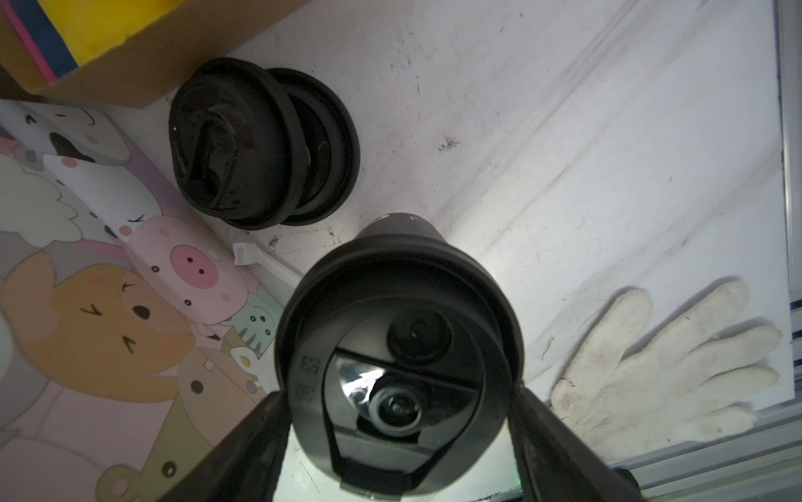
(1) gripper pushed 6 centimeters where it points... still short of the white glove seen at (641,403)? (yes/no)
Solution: yes
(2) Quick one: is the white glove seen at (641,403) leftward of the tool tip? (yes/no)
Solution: no
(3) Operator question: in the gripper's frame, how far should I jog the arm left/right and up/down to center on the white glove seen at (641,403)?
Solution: right 20.2 centimeters; down 12.5 centimeters
